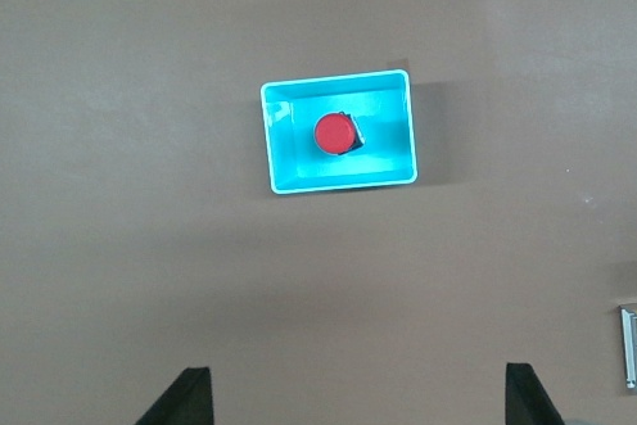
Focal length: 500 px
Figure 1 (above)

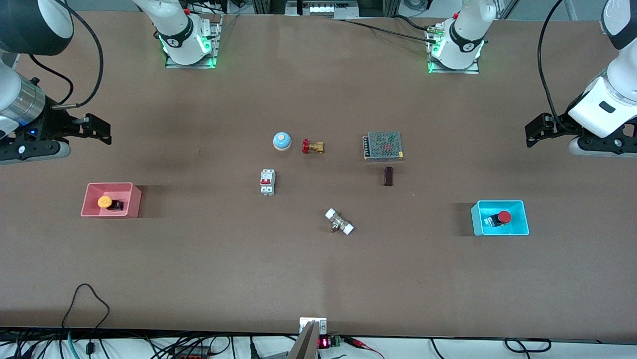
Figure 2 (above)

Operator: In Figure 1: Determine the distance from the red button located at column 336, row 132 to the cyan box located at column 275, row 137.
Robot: 3.0 in
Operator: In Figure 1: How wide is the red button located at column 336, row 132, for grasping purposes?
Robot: 1.6 in
